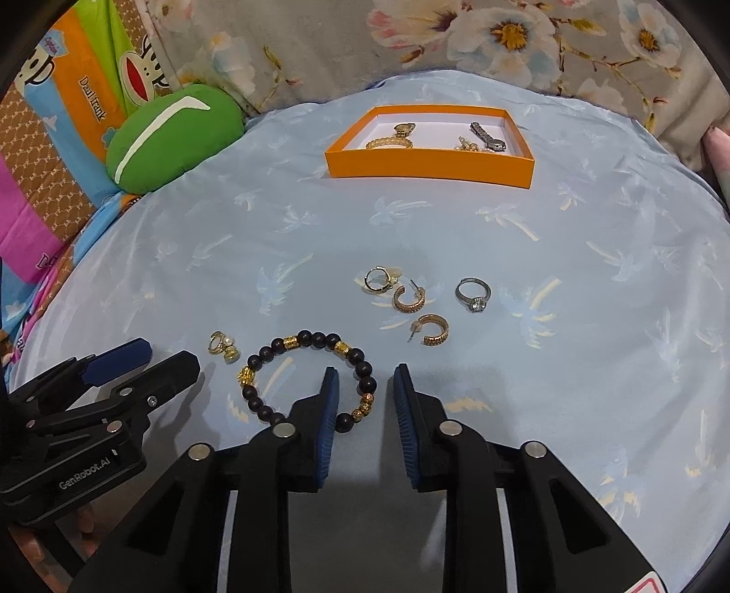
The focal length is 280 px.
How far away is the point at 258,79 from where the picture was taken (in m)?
0.45

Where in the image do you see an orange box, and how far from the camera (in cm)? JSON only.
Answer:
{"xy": [429, 171], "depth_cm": 24.2}

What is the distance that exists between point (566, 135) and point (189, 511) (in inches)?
20.08

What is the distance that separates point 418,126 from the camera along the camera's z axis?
35.5 cm

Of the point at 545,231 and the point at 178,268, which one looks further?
the point at 178,268

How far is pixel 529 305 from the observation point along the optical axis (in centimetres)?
14.1

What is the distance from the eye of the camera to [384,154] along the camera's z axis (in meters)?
0.24

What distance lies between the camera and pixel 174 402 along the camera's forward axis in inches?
5.33

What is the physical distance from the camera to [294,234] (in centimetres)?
21.8

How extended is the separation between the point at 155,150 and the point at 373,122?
47.1 cm

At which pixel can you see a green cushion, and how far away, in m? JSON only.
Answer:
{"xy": [173, 137], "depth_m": 0.421}

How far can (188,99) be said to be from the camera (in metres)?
0.43

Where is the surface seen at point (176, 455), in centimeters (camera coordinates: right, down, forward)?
(-10.5, 8.2, 11.4)

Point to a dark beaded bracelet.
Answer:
(310, 379)

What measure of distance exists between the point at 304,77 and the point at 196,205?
38.8cm

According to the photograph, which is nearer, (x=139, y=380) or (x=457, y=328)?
(x=139, y=380)

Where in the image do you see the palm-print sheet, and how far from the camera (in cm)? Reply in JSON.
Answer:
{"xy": [593, 228], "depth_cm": 17.3}

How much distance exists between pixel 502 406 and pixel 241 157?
503mm

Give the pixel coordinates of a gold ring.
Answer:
(378, 279)

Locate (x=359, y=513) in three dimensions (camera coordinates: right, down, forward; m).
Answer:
(-0.003, 0.084, 0.092)

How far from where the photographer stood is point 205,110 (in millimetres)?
447

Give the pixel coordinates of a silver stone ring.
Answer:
(474, 294)

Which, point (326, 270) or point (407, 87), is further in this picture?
point (407, 87)
